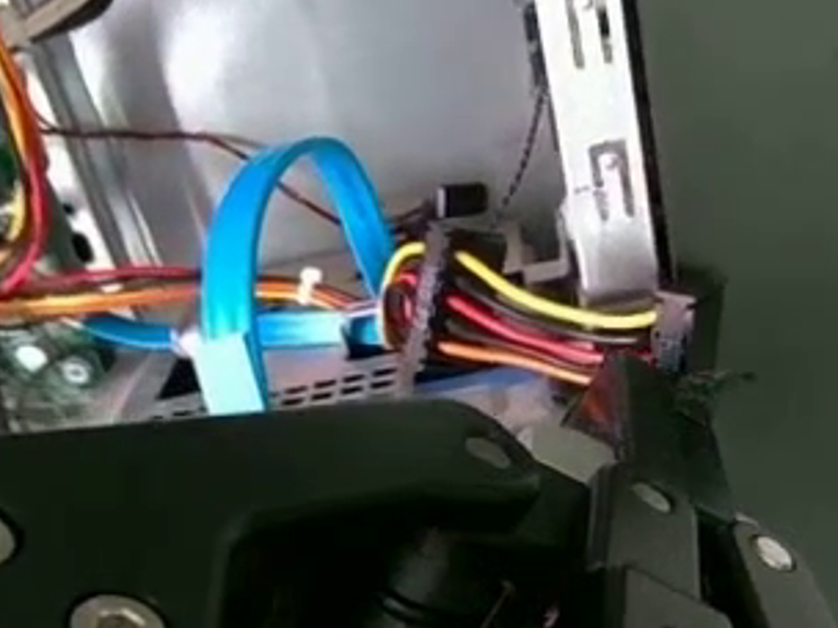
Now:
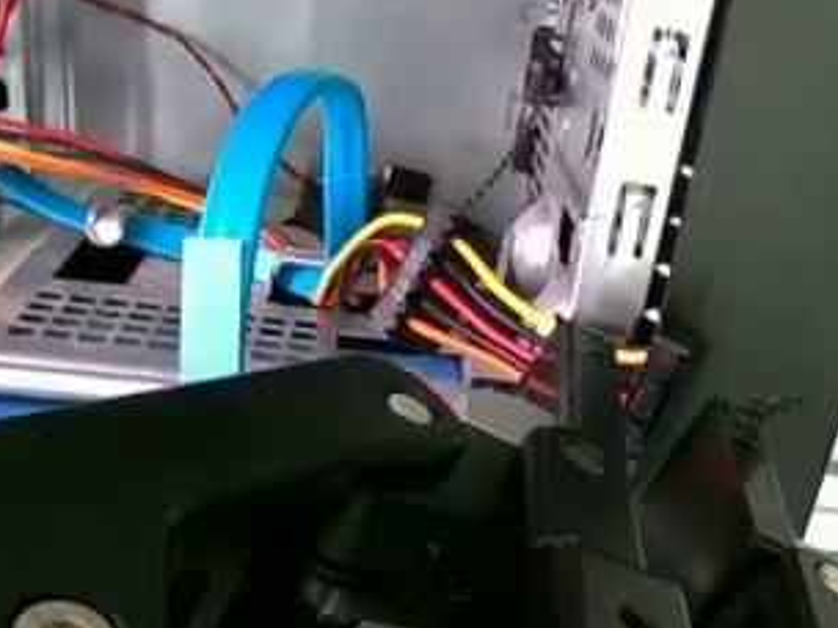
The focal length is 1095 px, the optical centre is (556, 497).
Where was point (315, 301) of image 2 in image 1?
[386, 346]
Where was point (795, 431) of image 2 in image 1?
out of view
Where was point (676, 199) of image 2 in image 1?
[647, 144]
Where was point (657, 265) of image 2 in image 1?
[653, 216]
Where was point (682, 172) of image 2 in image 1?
[643, 114]
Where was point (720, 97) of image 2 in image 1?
[649, 28]
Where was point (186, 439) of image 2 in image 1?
on the gripper
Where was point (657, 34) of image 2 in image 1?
out of view
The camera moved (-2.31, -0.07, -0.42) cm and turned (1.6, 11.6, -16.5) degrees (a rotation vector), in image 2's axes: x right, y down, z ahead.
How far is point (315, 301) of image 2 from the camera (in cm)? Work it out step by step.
Same point in image 1: (386, 346)
Lens distortion: small
Corrected for the turn = (386, 346) rotated by (-1.6, -11.6, 16.5) degrees = (202, 293)
Disparity in x = 202 - 315 = -113 px
Pixels from centre = 202 - 556 = -354 px
Depth = (focal length × move right - pixels from centre × move ahead) / disparity = (1095 × (-2.31) - (-354) × (-0.42)) / (-113) = (-2529.45 - 148.68) / (-113) = -2678.13 / (-113) = 23.7 cm
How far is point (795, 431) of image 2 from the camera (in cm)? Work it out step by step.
Same point in image 1: out of view, so can't triangulate
Estimated depth ≈ 18.1 cm
